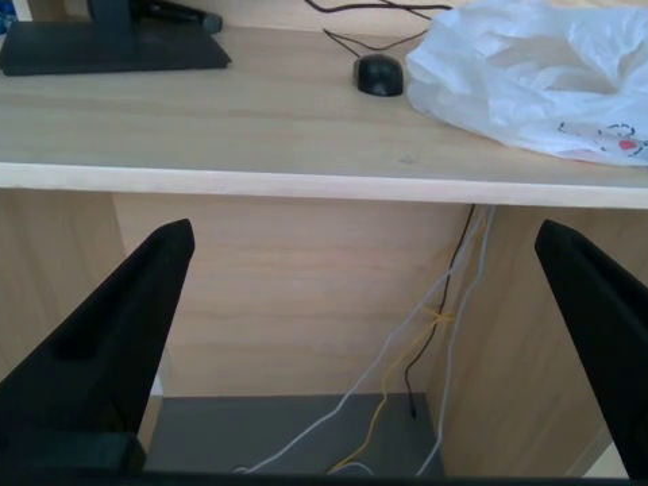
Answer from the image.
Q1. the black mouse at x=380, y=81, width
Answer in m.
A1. 0.052 m

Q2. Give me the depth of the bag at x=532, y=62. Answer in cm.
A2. 46.6 cm

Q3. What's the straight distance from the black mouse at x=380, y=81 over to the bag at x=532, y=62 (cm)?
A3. 16.9 cm

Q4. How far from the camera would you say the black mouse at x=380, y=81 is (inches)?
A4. 18.0 in

